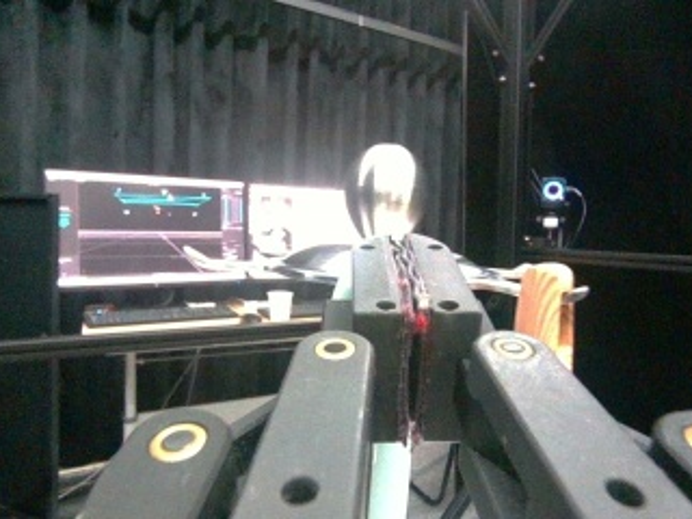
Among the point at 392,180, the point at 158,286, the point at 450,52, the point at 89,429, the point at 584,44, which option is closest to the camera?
the point at 392,180

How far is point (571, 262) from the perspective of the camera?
132.7 cm

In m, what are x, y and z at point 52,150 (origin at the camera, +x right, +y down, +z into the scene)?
(-1.053, -0.393, 1.693)

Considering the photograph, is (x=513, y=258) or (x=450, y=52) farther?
(x=450, y=52)

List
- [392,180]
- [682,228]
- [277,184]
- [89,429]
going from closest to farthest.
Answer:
[392,180], [682,228], [277,184], [89,429]

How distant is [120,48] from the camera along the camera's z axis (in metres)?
1.77

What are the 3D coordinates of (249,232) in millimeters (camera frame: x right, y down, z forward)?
(-332, -94, 1632)

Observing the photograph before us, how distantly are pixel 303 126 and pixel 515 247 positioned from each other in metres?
1.12

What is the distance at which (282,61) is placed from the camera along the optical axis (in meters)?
2.05

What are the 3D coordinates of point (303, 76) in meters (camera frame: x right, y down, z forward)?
(-0.188, -0.818, 2.102)

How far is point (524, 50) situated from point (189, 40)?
1276mm

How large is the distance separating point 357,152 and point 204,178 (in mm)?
900

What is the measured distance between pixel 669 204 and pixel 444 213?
1365 mm

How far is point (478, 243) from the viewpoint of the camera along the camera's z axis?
1.53m

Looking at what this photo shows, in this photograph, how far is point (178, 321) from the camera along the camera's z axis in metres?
1.37

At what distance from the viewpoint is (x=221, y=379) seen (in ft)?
6.17

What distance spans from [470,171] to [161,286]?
3.468 ft

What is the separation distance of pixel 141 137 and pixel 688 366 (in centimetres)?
191.4

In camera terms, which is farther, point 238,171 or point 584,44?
point 238,171

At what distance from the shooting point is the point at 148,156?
6.034 feet

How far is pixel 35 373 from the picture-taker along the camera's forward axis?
1.41 m

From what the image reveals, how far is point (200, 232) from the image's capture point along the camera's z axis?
1554 millimetres

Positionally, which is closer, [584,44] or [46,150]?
[584,44]
